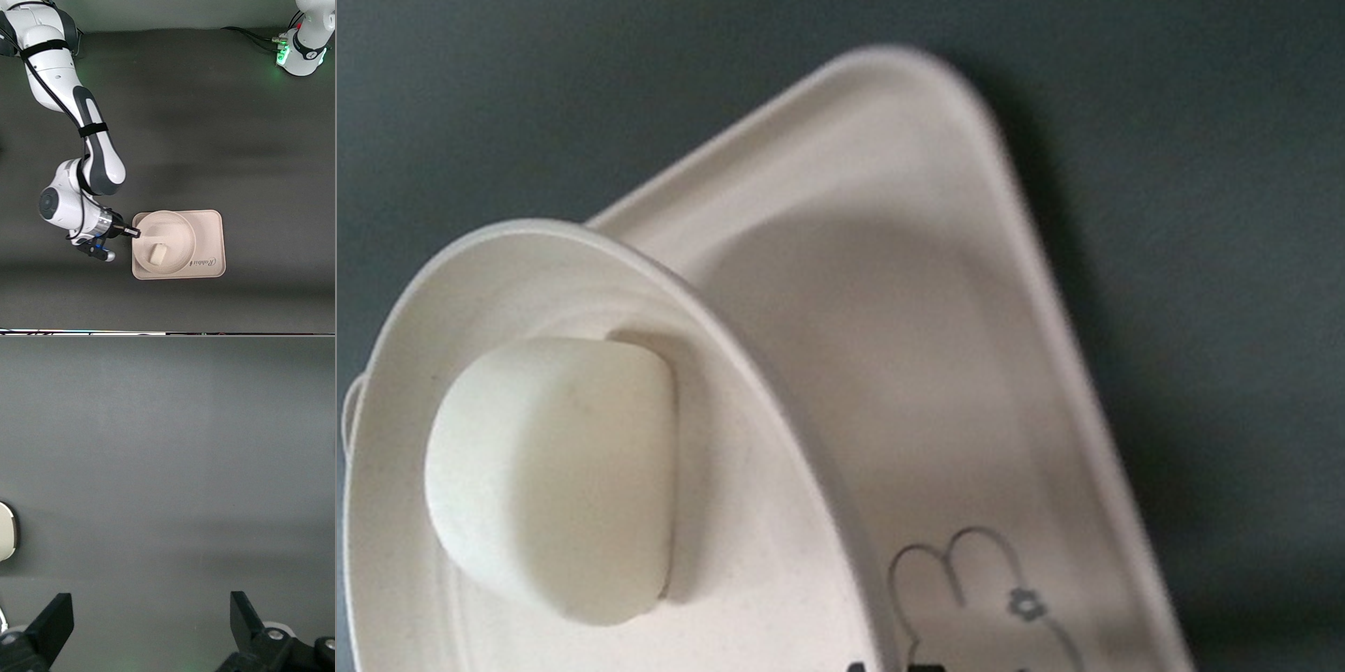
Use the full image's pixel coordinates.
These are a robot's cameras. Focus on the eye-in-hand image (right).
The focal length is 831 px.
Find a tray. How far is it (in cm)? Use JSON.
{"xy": [949, 410], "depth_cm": 22.3}
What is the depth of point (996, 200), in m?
0.202
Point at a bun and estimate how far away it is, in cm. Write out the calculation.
Position in the image: (566, 478)
Opposite edges: (551, 338), (551, 613)
Size in pixels = 613 - 338 = 275 px
Physical size ~ 5.7 cm
Depth = focal length * physical size / size in pixels = 831 * 5.7 / 275 = 17.2 cm
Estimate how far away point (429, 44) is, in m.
0.281
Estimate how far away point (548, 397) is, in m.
0.167
